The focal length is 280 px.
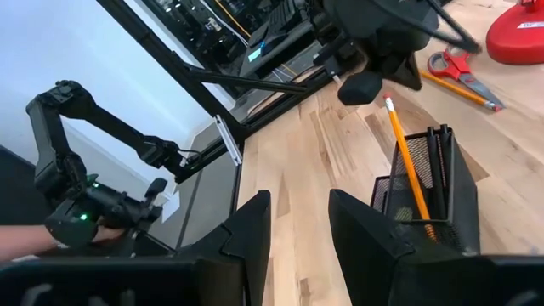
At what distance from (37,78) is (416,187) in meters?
3.450

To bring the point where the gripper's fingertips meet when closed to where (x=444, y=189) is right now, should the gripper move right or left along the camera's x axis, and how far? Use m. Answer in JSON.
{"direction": "right", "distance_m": 0.145}

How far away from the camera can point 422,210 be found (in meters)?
0.273

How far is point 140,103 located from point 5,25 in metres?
1.251

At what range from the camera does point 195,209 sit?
266.3cm

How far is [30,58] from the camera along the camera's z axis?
2562mm

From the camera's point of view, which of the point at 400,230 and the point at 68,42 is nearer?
the point at 400,230

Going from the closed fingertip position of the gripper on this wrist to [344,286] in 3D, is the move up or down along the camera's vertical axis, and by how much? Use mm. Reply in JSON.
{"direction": "down", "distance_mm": 143}

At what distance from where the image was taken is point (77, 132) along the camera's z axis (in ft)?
8.830

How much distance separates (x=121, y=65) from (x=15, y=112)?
1.042m

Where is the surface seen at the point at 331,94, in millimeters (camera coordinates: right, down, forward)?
(130, -143, 672)

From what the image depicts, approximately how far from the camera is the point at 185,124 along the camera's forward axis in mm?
3540

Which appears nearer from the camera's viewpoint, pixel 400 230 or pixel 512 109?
pixel 400 230

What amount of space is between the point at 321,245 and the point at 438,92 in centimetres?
31.4

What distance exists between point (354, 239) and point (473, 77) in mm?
465

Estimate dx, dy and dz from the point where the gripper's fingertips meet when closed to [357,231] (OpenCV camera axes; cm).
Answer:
(1.2, 0.4, -3.1)

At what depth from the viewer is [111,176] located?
2.878 metres

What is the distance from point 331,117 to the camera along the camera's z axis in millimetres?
604

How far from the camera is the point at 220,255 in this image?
5.7 cm

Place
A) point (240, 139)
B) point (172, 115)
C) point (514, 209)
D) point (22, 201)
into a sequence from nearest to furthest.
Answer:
1. point (514, 209)
2. point (240, 139)
3. point (22, 201)
4. point (172, 115)

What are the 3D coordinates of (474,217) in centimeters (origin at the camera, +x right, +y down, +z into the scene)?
(19.9, 6.4, 27.6)

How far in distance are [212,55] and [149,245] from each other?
246.8cm

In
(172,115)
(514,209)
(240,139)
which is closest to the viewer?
(514,209)

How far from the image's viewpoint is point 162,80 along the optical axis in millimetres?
3274

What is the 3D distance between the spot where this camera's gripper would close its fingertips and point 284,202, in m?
0.409

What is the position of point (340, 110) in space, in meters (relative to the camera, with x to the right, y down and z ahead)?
(0.137, -0.093, 0.600)

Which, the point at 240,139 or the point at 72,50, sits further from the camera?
the point at 72,50
